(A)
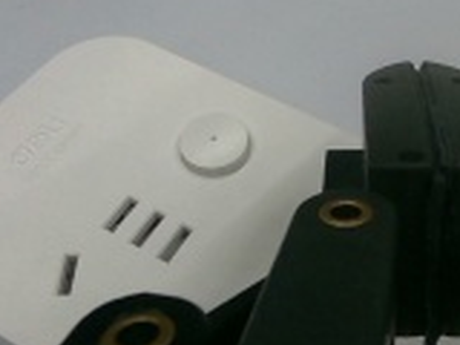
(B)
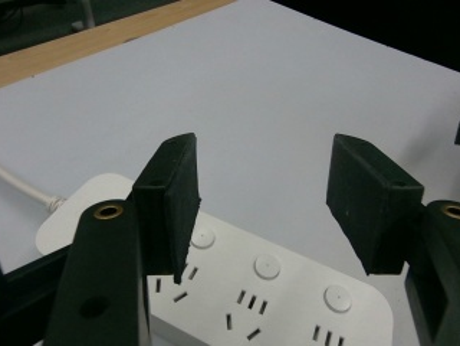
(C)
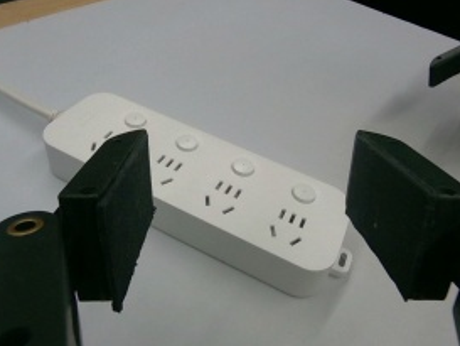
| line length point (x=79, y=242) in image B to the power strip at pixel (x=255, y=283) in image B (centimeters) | 12.5 |
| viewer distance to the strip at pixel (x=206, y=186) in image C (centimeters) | 22.5 |
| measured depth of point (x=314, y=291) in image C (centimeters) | 21.2 |
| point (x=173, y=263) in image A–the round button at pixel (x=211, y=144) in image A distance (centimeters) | 2.6 |
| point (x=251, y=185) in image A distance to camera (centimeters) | 12.8 |
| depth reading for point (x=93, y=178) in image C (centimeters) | 8.0 |
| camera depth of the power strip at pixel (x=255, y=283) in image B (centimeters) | 17.2 |
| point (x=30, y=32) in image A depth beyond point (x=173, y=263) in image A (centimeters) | 8.3 |
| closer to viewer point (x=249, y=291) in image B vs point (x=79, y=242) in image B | point (x=79, y=242) in image B |
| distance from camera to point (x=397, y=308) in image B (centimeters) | 19.8 |
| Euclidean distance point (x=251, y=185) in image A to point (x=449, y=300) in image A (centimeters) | 5.4 |
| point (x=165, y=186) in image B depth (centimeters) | 7.8 |
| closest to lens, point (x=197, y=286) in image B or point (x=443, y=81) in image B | point (x=197, y=286) in image B |
